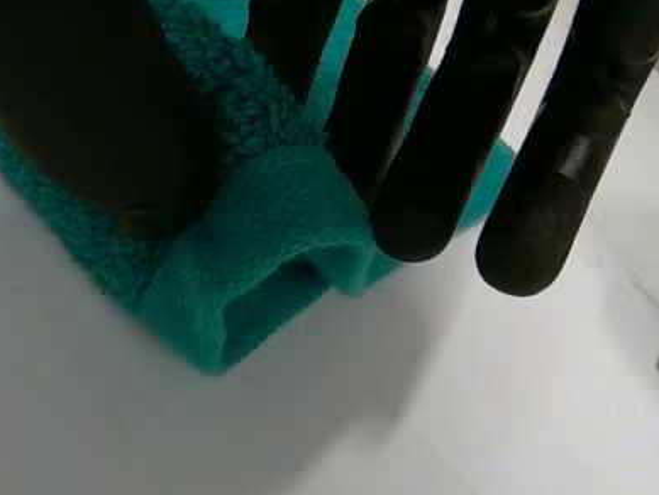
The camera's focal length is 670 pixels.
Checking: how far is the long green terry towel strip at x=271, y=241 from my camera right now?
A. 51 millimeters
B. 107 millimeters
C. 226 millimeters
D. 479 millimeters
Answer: B
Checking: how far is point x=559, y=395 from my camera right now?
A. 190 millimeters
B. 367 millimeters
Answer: A
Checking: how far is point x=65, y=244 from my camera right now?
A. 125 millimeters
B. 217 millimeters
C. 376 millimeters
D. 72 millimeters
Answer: A
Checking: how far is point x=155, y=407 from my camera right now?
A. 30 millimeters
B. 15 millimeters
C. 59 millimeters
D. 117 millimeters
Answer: D
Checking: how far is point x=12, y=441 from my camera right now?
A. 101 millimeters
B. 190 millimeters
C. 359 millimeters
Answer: A
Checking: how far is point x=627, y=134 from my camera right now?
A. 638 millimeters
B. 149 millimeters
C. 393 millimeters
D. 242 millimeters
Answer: C
